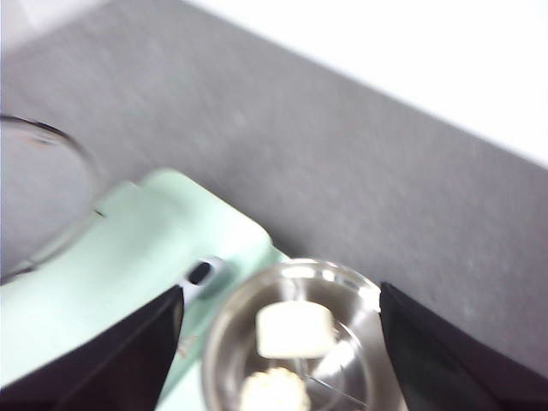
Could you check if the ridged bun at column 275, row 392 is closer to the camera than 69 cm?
Yes
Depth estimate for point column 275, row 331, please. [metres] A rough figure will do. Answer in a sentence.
The distance from the camera to point column 275, row 331 is 0.30 m.
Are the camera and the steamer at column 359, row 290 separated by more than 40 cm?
No
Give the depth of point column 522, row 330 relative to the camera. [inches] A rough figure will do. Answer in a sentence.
The camera is separated from point column 522, row 330 by 17 in.
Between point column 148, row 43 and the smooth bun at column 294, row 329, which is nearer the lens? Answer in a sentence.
In the comparison between the smooth bun at column 294, row 329 and point column 148, row 43, the closer to the camera is the smooth bun at column 294, row 329.
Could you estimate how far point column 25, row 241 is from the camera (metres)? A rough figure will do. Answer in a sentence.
The distance from the camera to point column 25, row 241 is 0.47 m.
